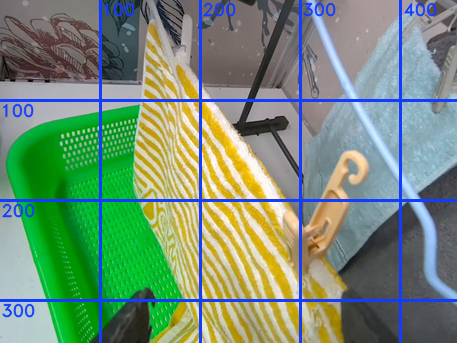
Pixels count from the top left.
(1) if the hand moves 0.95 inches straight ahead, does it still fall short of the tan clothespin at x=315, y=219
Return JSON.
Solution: {"result": true}
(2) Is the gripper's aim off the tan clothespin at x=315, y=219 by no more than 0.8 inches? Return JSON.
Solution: {"result": false}
